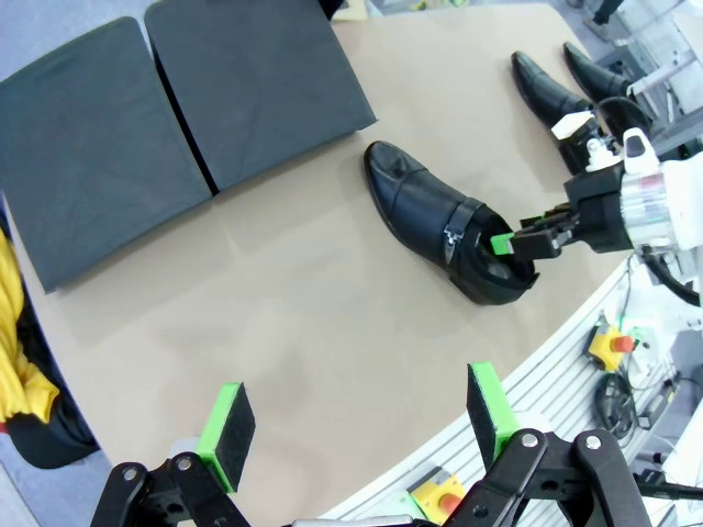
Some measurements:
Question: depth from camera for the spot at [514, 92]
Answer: Roughly 25.4 inches from the viewpoint.

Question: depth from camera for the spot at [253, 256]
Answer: Roughly 18.1 inches from the viewpoint.

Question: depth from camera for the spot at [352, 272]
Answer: Roughly 19.4 inches from the viewpoint.

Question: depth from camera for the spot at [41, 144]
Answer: Roughly 12.4 inches from the viewpoint.

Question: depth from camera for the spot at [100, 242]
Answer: Roughly 13.9 inches from the viewpoint.

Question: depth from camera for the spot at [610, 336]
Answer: Roughly 28.3 inches from the viewpoint.

